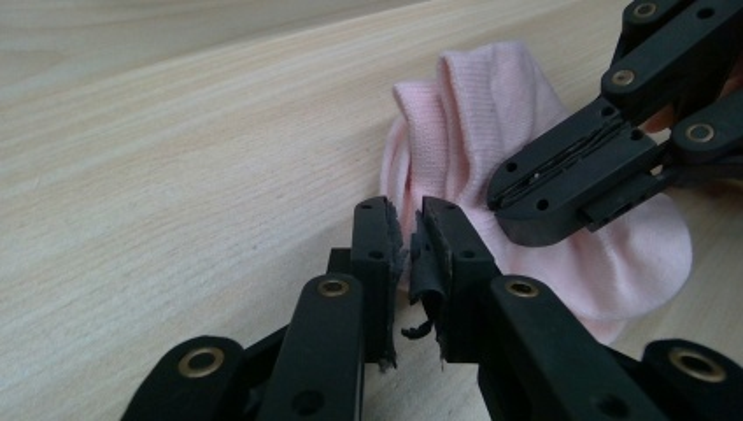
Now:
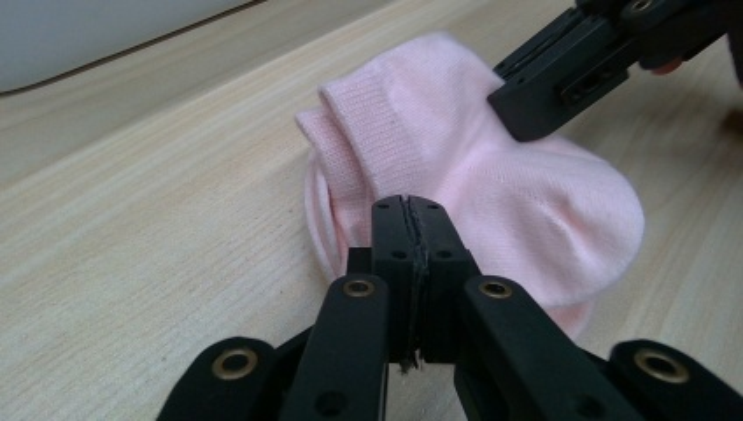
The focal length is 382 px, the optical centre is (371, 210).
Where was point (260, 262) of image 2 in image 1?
[340, 187]
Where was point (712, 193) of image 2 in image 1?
[725, 215]
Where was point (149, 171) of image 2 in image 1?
[242, 88]
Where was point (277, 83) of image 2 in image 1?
[360, 38]
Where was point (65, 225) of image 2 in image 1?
[166, 118]
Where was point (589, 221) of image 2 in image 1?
moved
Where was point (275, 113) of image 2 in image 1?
[357, 64]
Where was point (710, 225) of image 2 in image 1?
[721, 240]
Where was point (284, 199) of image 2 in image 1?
[363, 139]
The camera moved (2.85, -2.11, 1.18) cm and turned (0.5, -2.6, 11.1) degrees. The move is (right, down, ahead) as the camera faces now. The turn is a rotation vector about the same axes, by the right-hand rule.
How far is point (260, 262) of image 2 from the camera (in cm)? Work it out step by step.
Same point in image 1: (340, 187)
Lens distortion: small
Corrected for the turn = (340, 187) rotated by (-0.5, 2.6, -11.1) degrees = (354, 195)
Parallax in x = 354 - 260 = 94 px
Pixels from centre = 354 - 371 = -17 px
Depth = (focal length * move right - pixels from centre * move ahead) / parallax = (382 * 2.85 - (-17) * 1.18) / 94 = (1088.7 - (-20.06)) / 94 = 1108.76 / 94 = 11.8 cm
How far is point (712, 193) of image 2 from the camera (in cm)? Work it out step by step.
Same point in image 1: (725, 215)
Lens distortion: small
Corrected for the turn = (725, 215) rotated by (-0.5, 2.6, -11.1) degrees = (753, 146)
Parallax in y = 146 - 193 = -47 px
Pixels from centre = 146 - 210 = -64 px
Depth = (focal length * move down - pixels from centre * move ahead) / parallax = (382 * (-2.11) - (-64) * 1.18) / (-47) = (-806.02 - (-75.52)) / (-47) = -730.5 / (-47) = 15.5 cm
